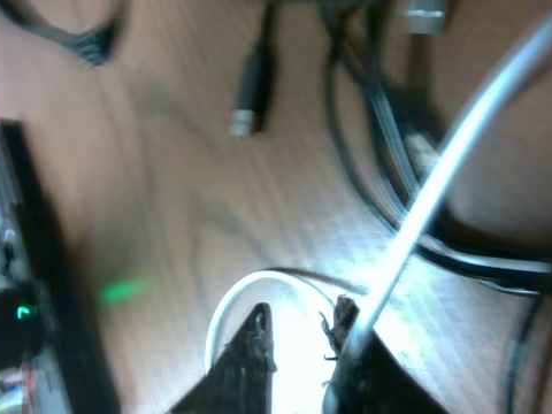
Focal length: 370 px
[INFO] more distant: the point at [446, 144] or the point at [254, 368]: point at [446, 144]
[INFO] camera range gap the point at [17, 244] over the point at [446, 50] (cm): 19.2
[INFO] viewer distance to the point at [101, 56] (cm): 28.4
